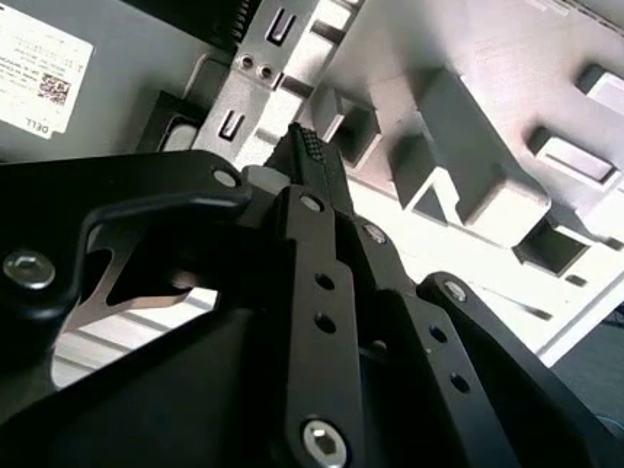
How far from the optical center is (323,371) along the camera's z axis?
78 mm

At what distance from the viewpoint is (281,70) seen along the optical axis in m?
0.182

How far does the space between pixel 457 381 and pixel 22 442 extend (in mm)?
62

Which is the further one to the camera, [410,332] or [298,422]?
[410,332]

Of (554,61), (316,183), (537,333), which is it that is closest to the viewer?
(316,183)

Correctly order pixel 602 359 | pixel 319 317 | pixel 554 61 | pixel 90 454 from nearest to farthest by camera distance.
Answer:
1. pixel 90 454
2. pixel 319 317
3. pixel 554 61
4. pixel 602 359

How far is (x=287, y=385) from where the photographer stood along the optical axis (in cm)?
7.2

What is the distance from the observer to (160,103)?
0.194 meters

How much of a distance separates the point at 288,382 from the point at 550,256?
377 mm

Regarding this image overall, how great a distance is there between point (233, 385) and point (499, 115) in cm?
33.5

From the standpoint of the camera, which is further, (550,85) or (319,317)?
(550,85)

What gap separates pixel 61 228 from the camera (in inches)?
3.25

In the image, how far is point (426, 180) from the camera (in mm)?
353

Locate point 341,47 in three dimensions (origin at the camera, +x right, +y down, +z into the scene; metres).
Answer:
(0.017, -0.113, 0.344)

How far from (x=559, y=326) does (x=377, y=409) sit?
451 mm

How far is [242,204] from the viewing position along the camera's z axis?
0.114m

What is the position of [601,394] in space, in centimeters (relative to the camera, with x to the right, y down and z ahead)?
(82.4, 45.7, 174.1)

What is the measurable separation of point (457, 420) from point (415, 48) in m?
0.301

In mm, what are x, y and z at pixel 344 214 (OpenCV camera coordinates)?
(7, -5, 132)

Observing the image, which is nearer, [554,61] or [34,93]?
[34,93]

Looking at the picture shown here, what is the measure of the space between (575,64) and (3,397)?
1.206 feet

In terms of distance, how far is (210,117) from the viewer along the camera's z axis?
19.1 cm

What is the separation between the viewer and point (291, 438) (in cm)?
6.5
